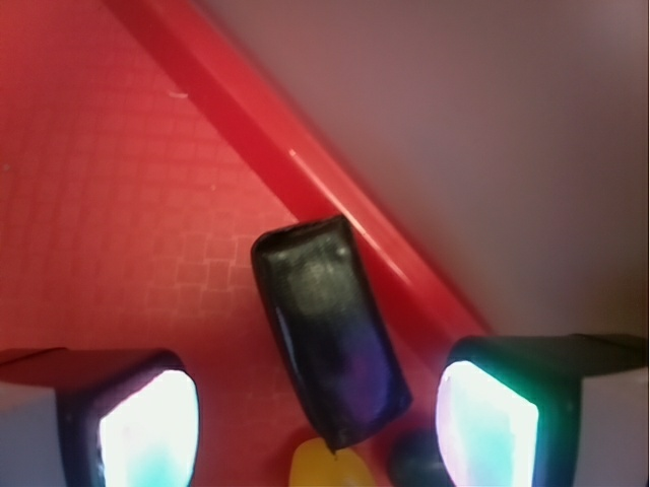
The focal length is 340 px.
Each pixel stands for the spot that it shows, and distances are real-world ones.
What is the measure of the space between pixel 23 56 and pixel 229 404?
0.499 feet

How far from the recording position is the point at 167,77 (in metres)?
0.12

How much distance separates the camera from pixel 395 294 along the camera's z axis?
12.7cm

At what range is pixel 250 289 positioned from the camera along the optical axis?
121 mm

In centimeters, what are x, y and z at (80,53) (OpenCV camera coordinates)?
(-8.8, -7.5, 11.9)

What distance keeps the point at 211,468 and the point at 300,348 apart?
0.184ft

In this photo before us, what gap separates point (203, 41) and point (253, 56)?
0.02 metres

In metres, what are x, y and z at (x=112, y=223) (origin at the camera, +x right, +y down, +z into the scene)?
(-0.069, -0.009, 0.114)

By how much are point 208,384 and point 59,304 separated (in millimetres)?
57

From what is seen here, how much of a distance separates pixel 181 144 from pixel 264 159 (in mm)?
31

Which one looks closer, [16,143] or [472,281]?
[16,143]

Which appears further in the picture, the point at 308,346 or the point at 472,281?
the point at 472,281

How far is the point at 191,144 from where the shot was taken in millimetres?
124

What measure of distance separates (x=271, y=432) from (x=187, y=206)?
0.09 meters

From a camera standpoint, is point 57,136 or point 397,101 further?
point 397,101

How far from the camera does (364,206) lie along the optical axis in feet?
0.42

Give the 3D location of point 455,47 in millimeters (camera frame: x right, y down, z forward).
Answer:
(71, -98, 156)

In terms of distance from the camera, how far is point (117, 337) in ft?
0.36

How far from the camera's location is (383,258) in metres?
0.12

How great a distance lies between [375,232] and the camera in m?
0.13

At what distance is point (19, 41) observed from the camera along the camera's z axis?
0.375 ft
